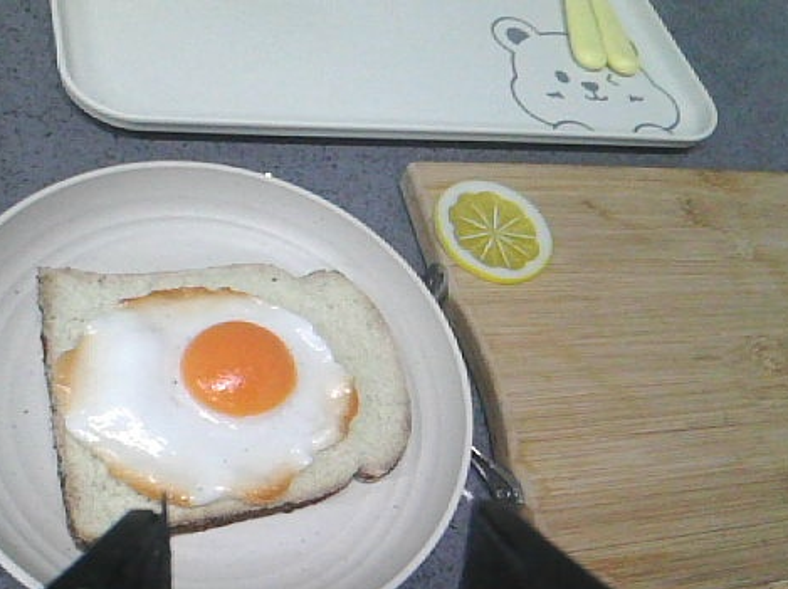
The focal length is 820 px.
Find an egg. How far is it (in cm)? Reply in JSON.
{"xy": [205, 393], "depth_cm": 29.2}
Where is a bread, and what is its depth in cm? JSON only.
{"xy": [71, 297], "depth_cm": 30.2}
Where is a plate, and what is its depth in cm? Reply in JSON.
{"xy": [281, 578], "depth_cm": 28.6}
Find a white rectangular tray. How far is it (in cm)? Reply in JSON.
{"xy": [309, 67], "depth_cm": 43.4}
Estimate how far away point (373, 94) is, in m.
0.44
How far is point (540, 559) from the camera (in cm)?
9.7
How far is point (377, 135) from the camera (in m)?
0.41
